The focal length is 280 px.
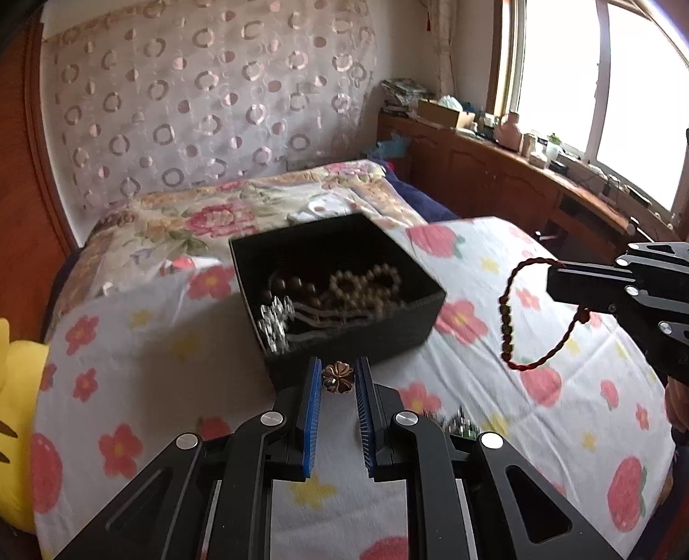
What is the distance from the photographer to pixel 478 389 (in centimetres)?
18.4

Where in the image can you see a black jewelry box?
[358,323]

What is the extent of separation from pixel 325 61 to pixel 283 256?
77.01 inches

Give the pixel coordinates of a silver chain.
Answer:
(276,319)

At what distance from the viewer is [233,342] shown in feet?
0.680

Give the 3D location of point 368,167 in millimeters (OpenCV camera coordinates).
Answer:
(117, -545, 1267)

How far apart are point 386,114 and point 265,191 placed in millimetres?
1355

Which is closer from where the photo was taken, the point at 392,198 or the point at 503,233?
the point at 503,233

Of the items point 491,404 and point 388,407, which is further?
point 491,404

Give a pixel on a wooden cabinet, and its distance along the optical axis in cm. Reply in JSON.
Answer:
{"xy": [498, 179], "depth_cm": 123.7}

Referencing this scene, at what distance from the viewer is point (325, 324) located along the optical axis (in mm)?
206

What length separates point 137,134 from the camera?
123.9cm

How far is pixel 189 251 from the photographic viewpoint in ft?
2.451

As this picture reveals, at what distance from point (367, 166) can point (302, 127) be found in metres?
0.828

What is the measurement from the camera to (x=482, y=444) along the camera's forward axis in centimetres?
6.1

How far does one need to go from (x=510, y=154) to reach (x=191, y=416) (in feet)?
5.310

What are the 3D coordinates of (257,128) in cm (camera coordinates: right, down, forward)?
(-58.9, -105.4, 165.1)

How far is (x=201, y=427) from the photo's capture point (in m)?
0.150

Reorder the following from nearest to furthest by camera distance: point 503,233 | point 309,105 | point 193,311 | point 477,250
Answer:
point 193,311, point 477,250, point 503,233, point 309,105

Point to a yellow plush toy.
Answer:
[5,418]

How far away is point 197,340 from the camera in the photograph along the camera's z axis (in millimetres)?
205

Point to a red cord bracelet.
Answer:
(516,314)
